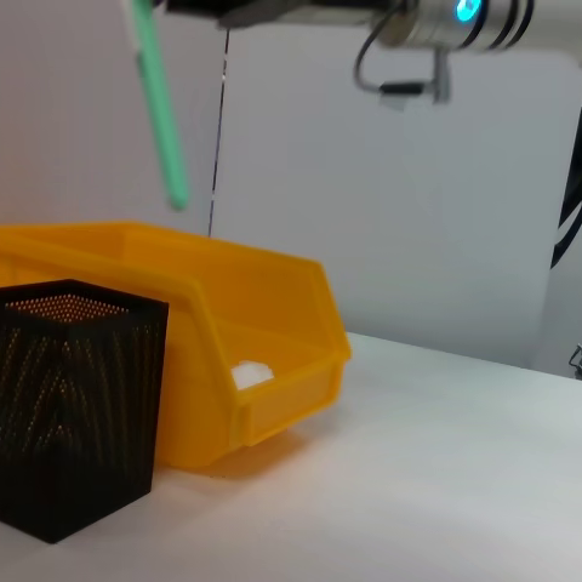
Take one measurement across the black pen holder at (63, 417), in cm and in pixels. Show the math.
True size ≈ 13.8 cm
Edge pixels: (72, 280), (72, 534)
Size in the image = 534 - 280 = 254 px
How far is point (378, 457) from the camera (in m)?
0.500
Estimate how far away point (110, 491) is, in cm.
38.5
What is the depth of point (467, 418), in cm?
59.7
